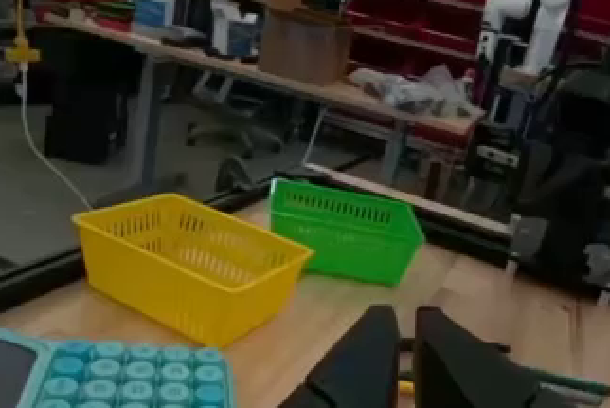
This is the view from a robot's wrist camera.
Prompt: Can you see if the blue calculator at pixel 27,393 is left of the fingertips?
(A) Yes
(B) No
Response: A

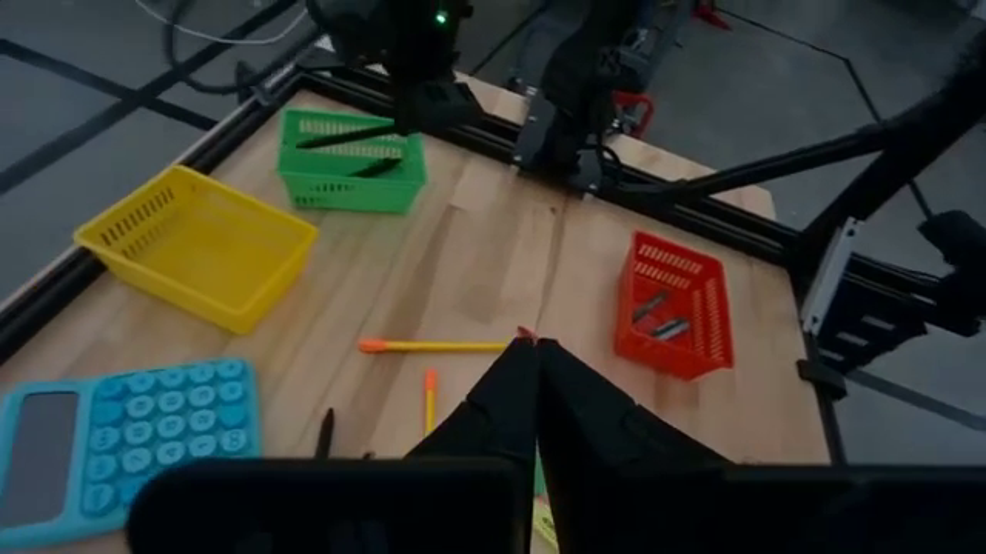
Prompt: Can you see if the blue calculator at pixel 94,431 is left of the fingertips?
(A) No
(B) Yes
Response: B

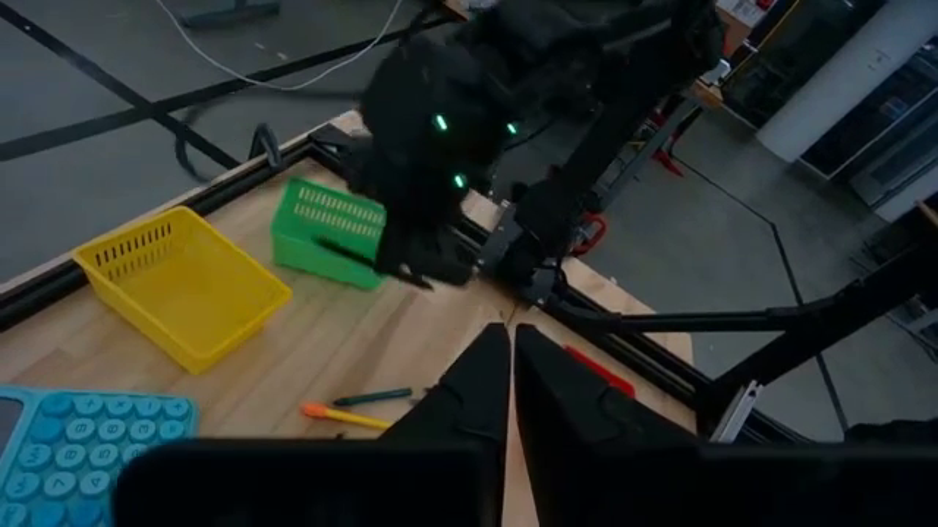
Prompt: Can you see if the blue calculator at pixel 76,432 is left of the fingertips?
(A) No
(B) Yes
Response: B

